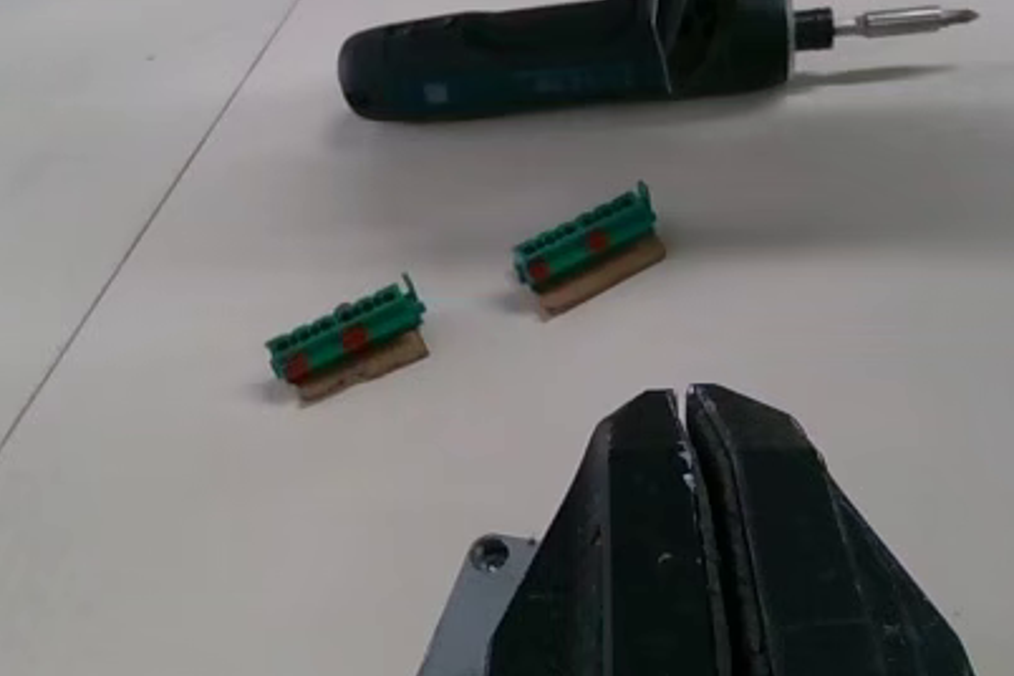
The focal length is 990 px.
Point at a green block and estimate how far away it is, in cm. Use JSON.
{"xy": [571, 248], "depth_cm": 30.2}
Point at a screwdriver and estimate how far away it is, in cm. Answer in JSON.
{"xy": [480, 64], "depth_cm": 35.4}
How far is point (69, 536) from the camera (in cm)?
26.4
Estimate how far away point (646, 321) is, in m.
0.294
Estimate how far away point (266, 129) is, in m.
0.388
